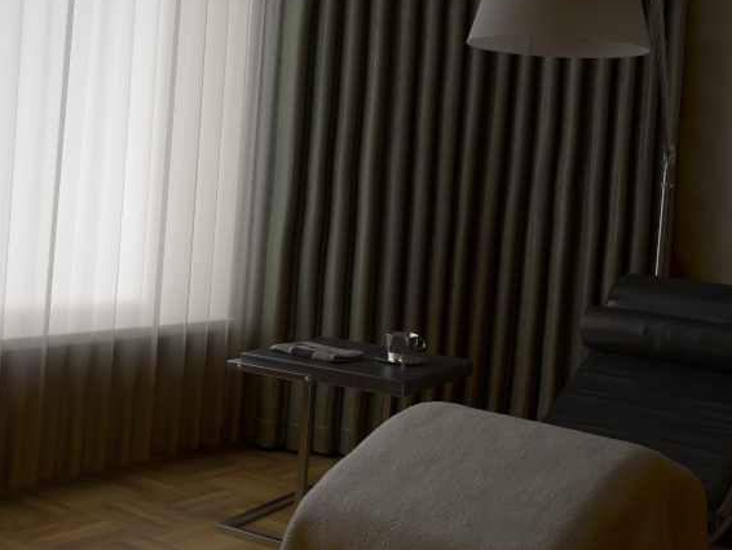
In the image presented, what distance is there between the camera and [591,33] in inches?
105

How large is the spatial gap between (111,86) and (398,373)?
130 centimetres

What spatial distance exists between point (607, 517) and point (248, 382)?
2135mm

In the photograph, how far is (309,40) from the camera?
4156mm

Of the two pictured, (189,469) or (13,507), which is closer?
(13,507)

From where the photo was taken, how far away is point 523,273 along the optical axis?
442cm

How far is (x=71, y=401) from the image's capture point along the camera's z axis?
141 inches

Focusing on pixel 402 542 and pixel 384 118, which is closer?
pixel 402 542

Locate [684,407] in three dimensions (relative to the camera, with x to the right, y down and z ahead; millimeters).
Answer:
(890, 365, 3310)

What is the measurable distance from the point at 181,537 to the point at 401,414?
2.84 feet

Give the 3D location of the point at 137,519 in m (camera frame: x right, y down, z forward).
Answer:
(-0.67, 0.71, 3.36)

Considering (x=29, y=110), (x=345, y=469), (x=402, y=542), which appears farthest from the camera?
(x=29, y=110)

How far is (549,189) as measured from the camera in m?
4.43

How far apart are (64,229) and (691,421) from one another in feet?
6.28

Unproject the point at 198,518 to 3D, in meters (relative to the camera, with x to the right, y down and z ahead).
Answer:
(-0.50, 0.72, 3.43)

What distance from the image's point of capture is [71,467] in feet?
11.8

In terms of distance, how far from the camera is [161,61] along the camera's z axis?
146 inches

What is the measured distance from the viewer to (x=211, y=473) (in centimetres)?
392

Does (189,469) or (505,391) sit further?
(505,391)

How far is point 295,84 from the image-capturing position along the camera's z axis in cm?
411

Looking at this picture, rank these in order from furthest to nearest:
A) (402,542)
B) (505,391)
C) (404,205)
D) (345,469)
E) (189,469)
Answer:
1. (505,391)
2. (404,205)
3. (189,469)
4. (345,469)
5. (402,542)

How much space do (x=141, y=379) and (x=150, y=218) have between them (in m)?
0.54

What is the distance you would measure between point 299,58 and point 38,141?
114cm
